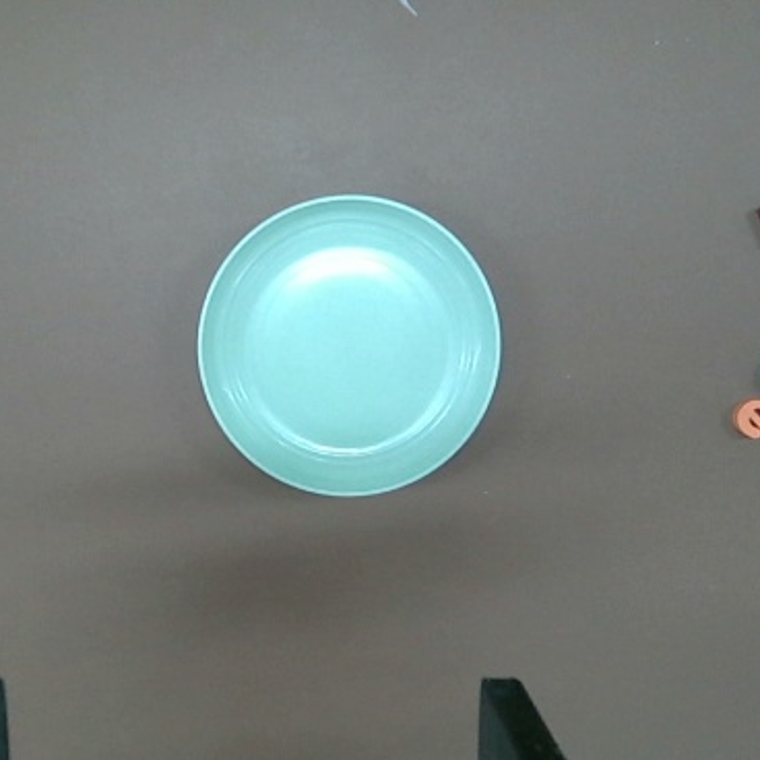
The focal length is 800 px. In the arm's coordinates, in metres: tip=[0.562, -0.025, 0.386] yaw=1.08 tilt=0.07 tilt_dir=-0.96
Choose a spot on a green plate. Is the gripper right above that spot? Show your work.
Green plate: pixel (352, 327)
Spot straight below the gripper: (299, 398)
Offset right in the image: about 0.036 m
Offset up in the image: about 0.048 m
Image right, in the arm's axes = (cos(yaw), sin(yaw)) = (cos(1.08), sin(1.08)) = (0.471, 0.882)
Image up, in the arm's axes = (-sin(yaw), cos(yaw)) = (-0.882, 0.471)
Move = offset right * image right + offset up * image up = 0.036 * (0.471, 0.882) + 0.048 * (-0.882, 0.471) = (-0.025, 0.054) m
Goal = tip + move = (0.562, -0.025) + (-0.025, 0.054) = (0.537, 0.029) m
Length of the move = sqrt((-0.025)^2 + 0.054^2) = 0.060 m
Lined up (within 0.02 m)? 0.060 >= 0.02, so no
